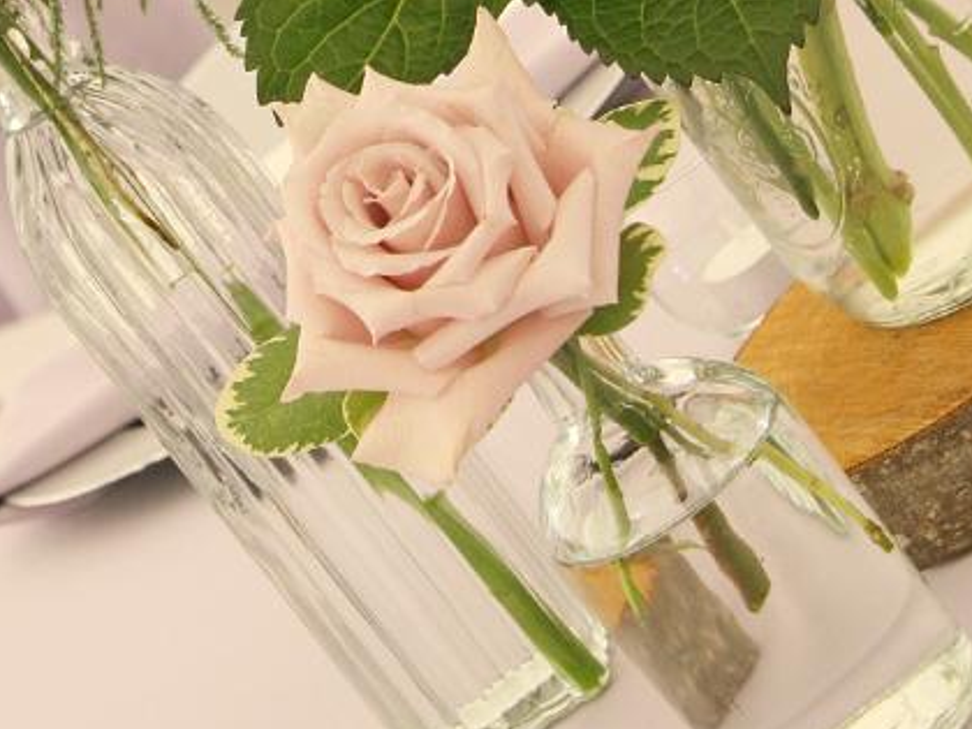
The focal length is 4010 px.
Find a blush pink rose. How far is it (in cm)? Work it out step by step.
Position in the image: (445, 248)
Endpoints: (371, 466), (510, 49)
Size in pixels = sqrt((510 - 371)^2 + (466 - 49)^2) = 440 px
Actual size ≈ 9.5 cm
Distance = focal length * actual size / size in pixels = 4010 * 9.5 / 440 = 86.6 cm
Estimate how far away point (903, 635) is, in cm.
92.4
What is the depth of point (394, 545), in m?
1.034
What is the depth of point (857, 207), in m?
0.999
